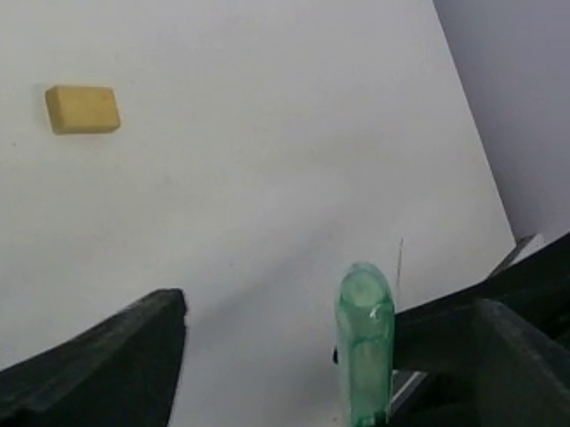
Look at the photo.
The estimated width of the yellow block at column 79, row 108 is 2.3 cm.
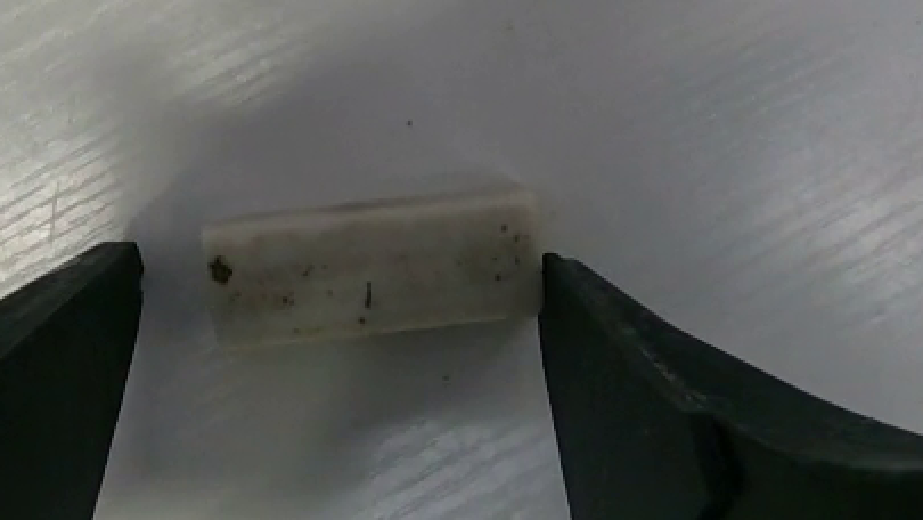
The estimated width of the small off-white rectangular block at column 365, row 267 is 2.0 cm.
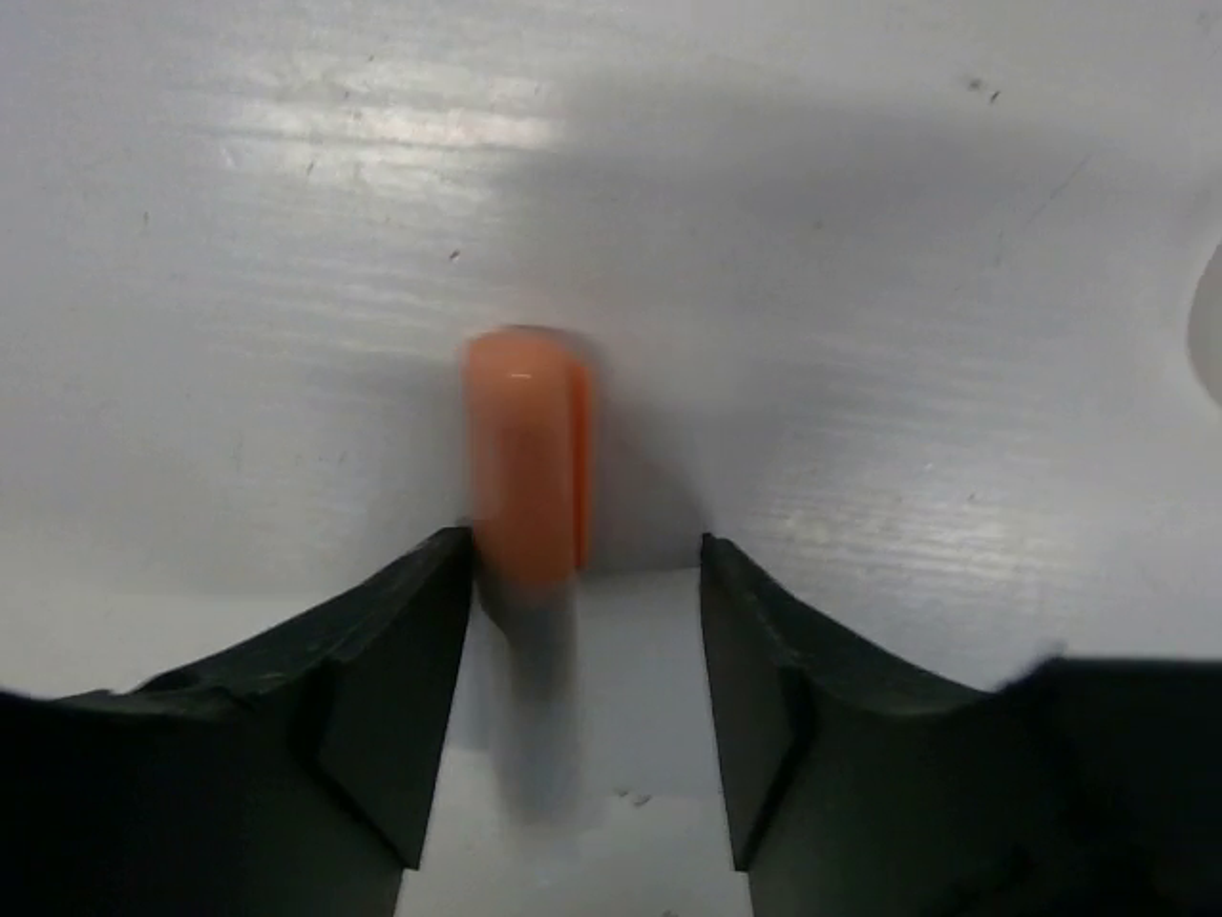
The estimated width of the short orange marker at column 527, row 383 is 2.2 cm.
